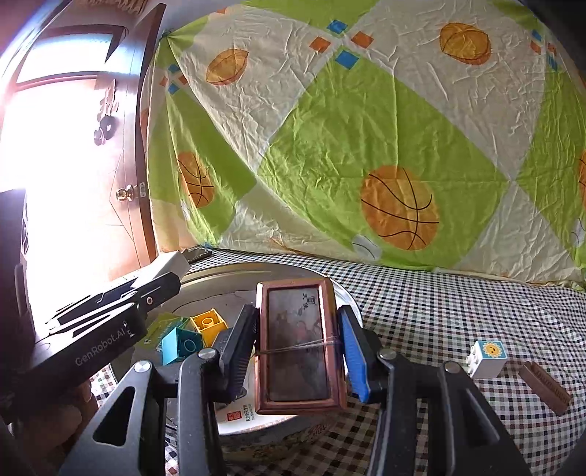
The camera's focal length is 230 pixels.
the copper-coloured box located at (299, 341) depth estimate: 10.3 centimeters
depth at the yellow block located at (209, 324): 22.6 centimeters
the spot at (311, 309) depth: 11.3 centimeters
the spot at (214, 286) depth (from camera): 33.5 centimeters
